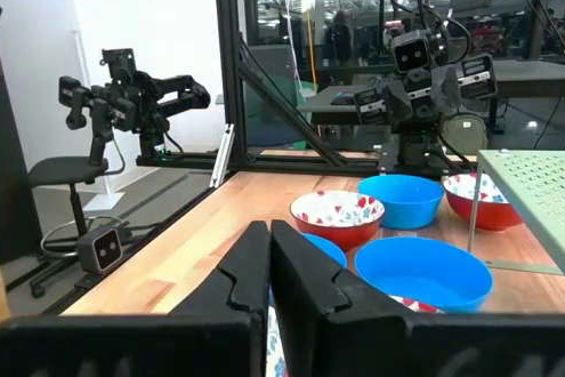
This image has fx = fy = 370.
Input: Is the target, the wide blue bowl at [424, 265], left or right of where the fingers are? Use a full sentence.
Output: Relative to the end effector, the wide blue bowl at [424, 265] falls on the right.
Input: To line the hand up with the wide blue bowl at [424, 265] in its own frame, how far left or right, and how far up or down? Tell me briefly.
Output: Shift 19.2cm right and 17.6cm down.
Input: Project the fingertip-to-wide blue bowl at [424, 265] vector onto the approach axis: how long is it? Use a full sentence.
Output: The gripper's remaining advance to be level with the wide blue bowl at [424, 265] is 23.8cm.
